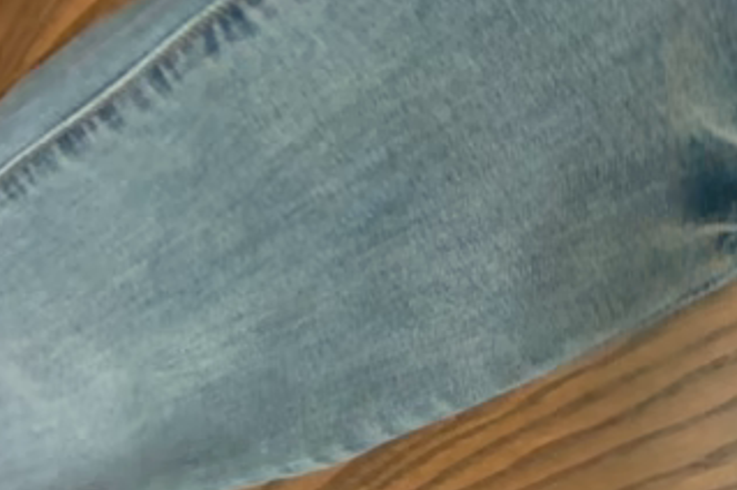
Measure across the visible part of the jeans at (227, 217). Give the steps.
Real size ≈ 15.6 cm
Edge pixels: (132, 4), (335, 460)
Size in pixels = √((335 − 132)² + (460 − 4)²) = 499 px
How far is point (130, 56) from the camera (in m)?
0.229
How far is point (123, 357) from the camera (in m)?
0.283
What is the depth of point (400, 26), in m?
0.188
